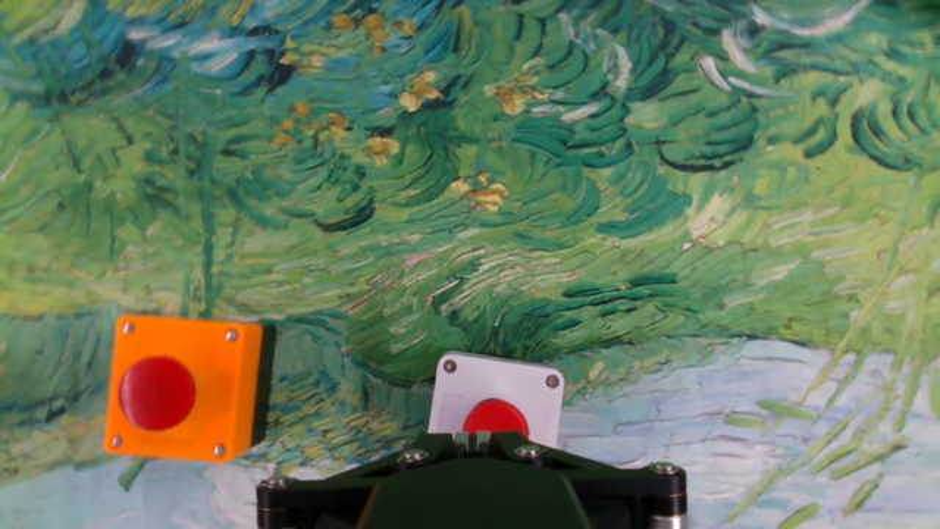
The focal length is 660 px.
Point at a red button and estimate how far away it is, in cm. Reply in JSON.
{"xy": [494, 401], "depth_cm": 34.5}
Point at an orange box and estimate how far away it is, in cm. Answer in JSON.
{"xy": [182, 388], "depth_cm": 35.4}
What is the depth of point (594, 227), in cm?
44.3
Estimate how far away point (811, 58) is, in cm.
44.9
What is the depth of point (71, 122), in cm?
44.8
